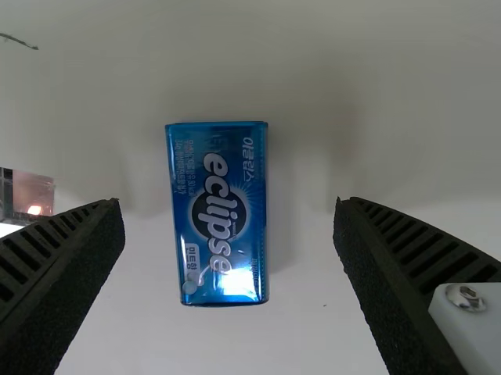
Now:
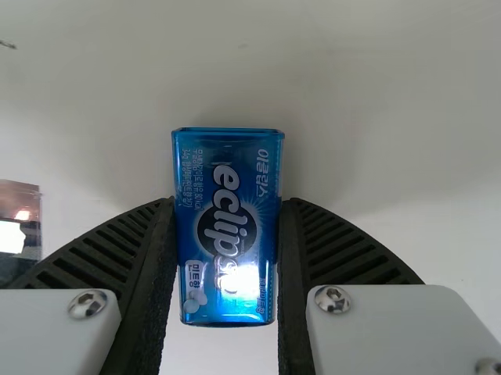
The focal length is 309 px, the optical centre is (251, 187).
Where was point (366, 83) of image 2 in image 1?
[356, 79]
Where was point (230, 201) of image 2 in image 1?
[220, 187]
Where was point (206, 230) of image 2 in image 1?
[199, 215]
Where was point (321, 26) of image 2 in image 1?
[312, 25]
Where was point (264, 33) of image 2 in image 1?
[259, 31]
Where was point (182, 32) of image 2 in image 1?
[182, 30]
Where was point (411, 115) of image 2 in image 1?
[399, 110]
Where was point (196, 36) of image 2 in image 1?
[195, 34]
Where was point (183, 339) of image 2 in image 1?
[178, 327]
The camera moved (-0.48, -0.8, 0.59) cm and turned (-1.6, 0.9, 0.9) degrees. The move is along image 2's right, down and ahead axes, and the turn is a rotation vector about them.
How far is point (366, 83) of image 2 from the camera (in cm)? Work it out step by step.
In image 1: (356, 79)
Lens distortion: small
With the camera's turn undone = (356, 79) rotated by (1.6, -0.9, -0.9) degrees = (350, 68)
Shift in x = 350 − 366 = -16 px
Pixels from centre = 350 − 251 = 99 px
Depth = (focal length × move right − pixels from centre × move ahead) ÷ shift = (309 × (-0.48) − 99 × 0.59) ÷ (-16) = (-148.32 − 58.41) ÷ (-16) = -206.73 ÷ (-16) = 12.9 cm
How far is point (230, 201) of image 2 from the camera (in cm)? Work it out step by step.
In image 1: (220, 187)
Lens distortion: small
With the camera's turn undone = (220, 187) rotated by (1.6, -0.9, -0.9) degrees = (215, 179)
Shift in y = 179 − 201 = -22 px
Pixels from centre = 179 − 187 = -8 px
Depth = (focal length × move down − pixels from centre × move ahead) ÷ shift = (309 × (-0.8) − (-8) × 0.59) ÷ (-22) = (-247.2 − (-4.72)) ÷ (-22) = -242.48 ÷ (-22) = 11.0 cm
